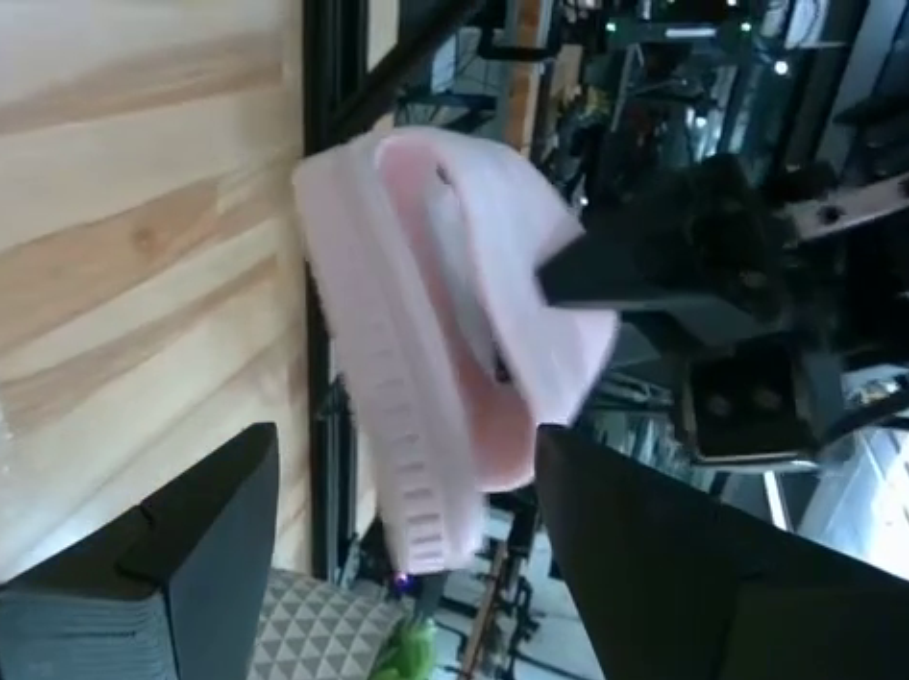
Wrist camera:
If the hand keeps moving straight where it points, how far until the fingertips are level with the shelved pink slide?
0.027 m
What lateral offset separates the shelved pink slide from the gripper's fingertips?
right 0.004 m
